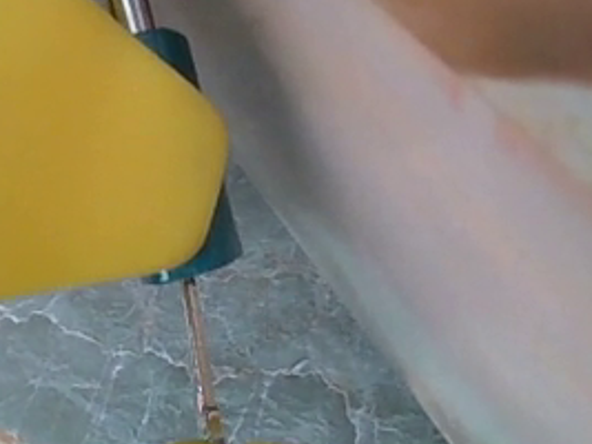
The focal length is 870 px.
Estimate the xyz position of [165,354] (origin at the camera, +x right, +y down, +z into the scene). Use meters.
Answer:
(-0.029, 0.029, 0.192)

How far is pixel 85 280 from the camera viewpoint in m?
0.07

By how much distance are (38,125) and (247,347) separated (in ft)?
0.41

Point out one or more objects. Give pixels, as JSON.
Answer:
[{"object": "thin pale metal key", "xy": [202, 369]}]

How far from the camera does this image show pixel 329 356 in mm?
179

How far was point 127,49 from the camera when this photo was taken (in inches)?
2.81

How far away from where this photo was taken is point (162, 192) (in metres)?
0.08

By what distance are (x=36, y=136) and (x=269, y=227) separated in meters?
0.13

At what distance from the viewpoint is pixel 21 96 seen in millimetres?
65

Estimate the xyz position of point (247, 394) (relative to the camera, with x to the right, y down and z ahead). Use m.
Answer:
(-0.010, 0.035, 0.182)

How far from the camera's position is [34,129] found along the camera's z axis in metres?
0.07

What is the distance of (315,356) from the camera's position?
0.589 feet

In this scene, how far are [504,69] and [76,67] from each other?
0.114 feet

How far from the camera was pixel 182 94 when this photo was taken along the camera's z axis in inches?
3.03
